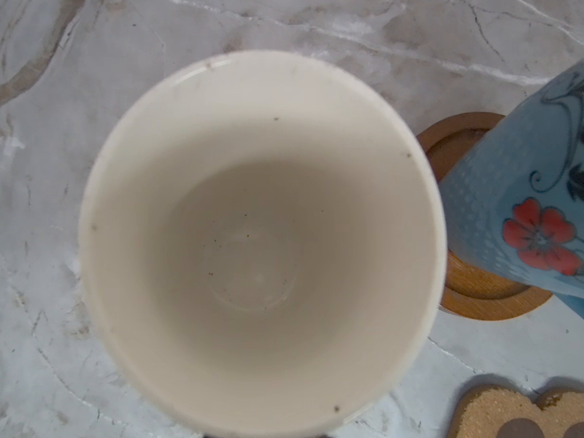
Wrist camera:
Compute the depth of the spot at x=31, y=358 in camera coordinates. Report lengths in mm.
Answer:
151 millimeters
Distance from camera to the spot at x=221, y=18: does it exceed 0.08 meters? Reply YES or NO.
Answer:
YES
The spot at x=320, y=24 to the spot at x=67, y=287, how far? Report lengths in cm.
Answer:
19.7 centimeters
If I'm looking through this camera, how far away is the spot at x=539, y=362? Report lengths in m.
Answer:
0.194 meters
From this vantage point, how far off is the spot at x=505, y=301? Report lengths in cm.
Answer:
18.3 centimeters
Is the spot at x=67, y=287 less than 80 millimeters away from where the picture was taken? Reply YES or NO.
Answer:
NO
